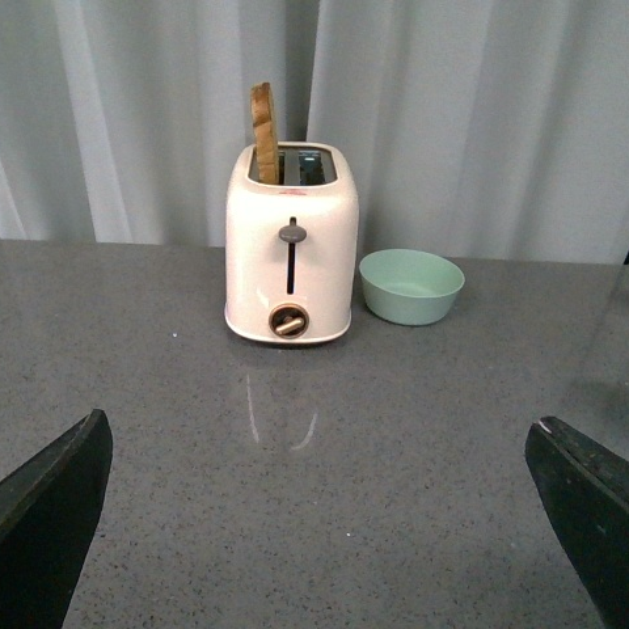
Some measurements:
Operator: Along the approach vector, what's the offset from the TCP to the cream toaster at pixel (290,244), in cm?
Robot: 36.4
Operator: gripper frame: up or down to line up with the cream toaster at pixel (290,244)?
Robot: down
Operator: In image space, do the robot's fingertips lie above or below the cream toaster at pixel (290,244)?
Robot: below
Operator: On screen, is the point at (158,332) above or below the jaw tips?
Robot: above
